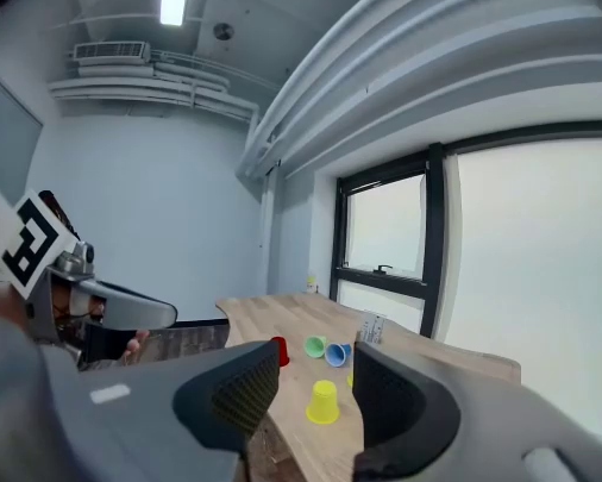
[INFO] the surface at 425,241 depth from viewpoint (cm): 90.6
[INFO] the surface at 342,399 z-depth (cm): 33.6
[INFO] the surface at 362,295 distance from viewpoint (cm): 138.2
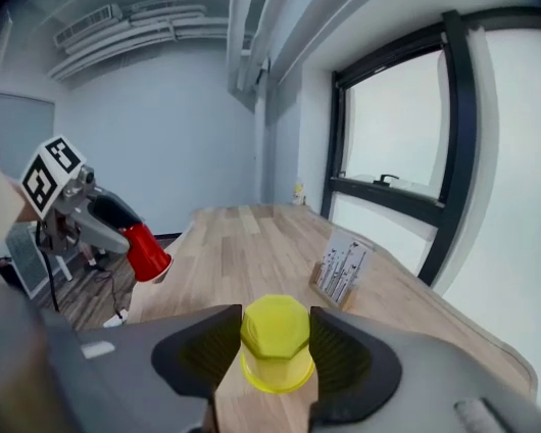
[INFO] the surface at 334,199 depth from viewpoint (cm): 121.7
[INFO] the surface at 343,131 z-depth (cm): 102.5
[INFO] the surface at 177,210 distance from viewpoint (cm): 193.3
